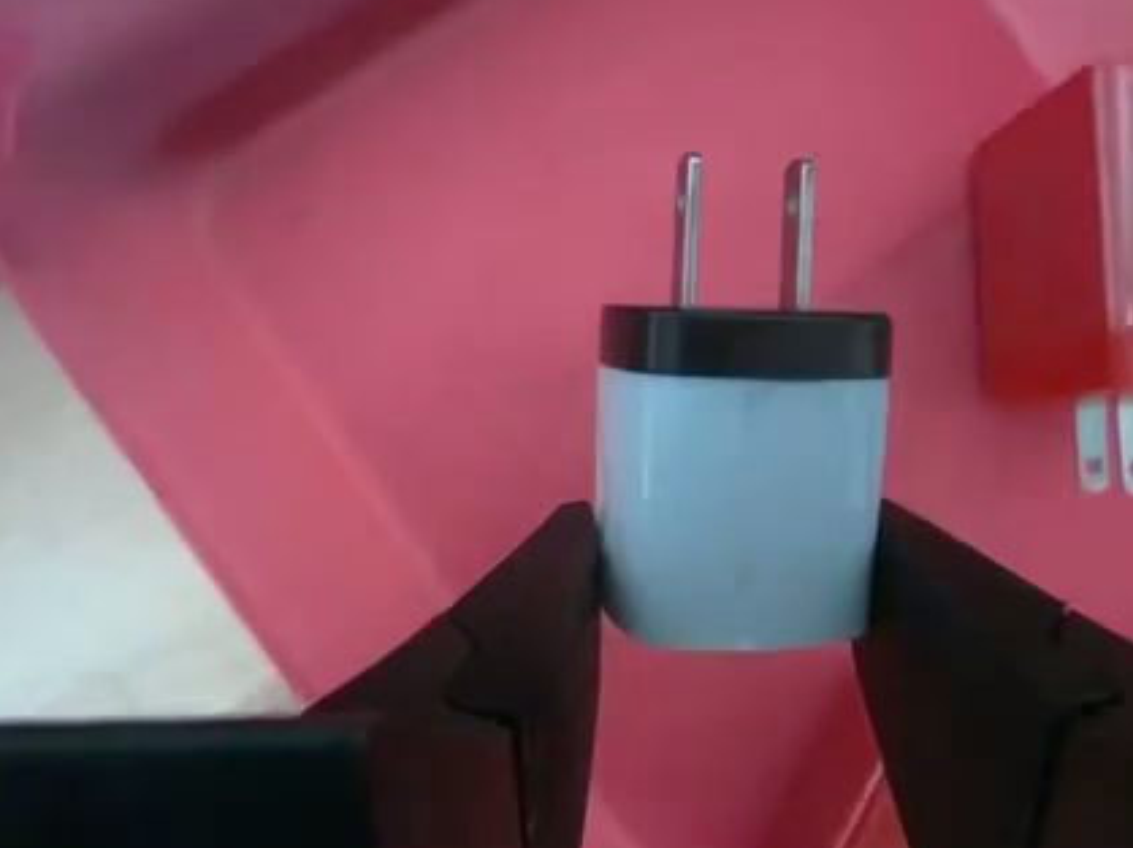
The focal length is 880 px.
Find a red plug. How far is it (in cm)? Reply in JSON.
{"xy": [1109, 177], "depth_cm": 14.1}
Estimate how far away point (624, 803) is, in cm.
17.1
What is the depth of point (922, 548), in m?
0.089
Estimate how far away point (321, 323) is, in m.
0.173
